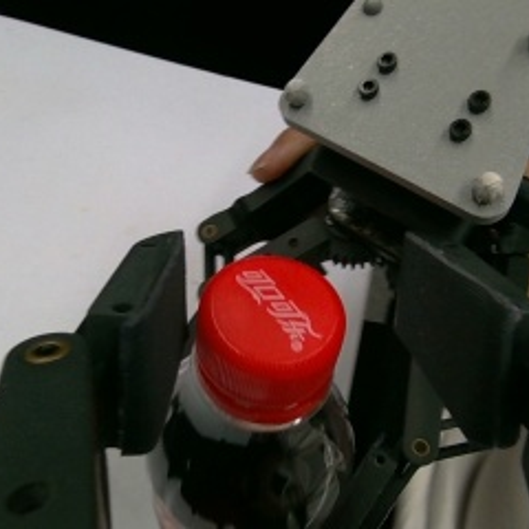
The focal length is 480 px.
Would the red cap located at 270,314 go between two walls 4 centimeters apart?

Yes.

